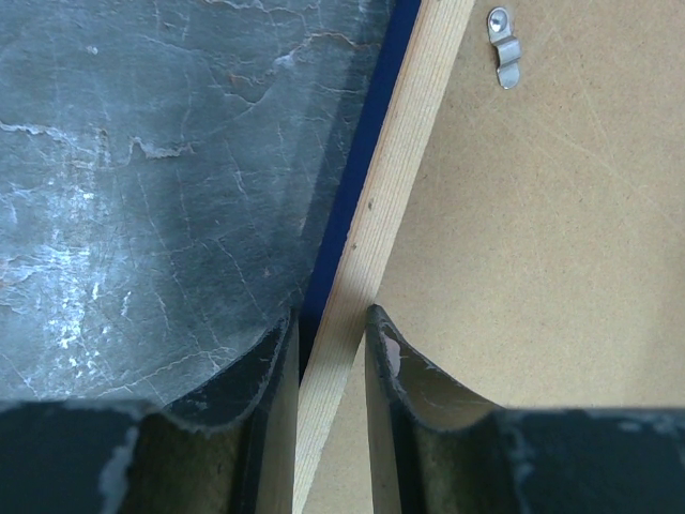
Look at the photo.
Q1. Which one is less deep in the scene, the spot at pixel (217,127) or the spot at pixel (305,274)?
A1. the spot at pixel (217,127)

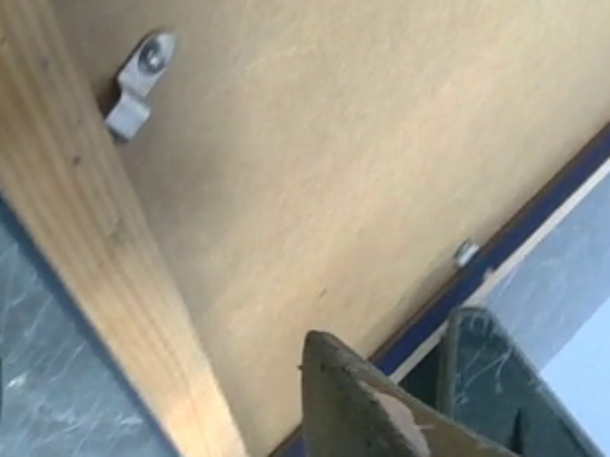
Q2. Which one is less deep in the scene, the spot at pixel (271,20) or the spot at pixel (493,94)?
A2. the spot at pixel (271,20)

